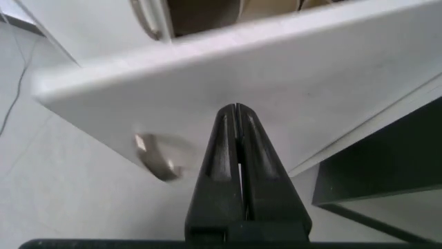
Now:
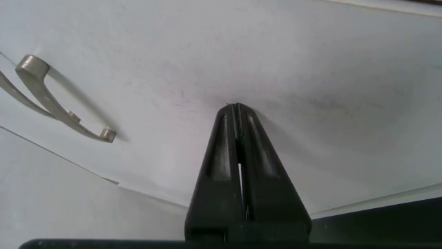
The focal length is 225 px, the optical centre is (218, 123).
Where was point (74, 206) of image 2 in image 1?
[109, 148]
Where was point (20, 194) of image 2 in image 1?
[63, 132]
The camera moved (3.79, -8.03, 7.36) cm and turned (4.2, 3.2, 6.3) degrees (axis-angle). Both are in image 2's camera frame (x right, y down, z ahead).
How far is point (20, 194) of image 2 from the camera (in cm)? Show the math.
In image 1: (63, 132)
Lens distortion: small
Corrected for the turn = (63, 132) rotated by (-4.2, -3.2, -6.3) degrees = (45, 168)
Shift in y = 168 - 194 = -26 px
Pixels from centre = 168 - 123 = 45 px
Depth = (focal length * move down - pixels from centre * move ahead) / shift = (225 * (-8.03) - 45 * 7.36) / (-26) = (-1806.75 - 331.2) / (-26) = -2137.95 / (-26) = 82.2 cm
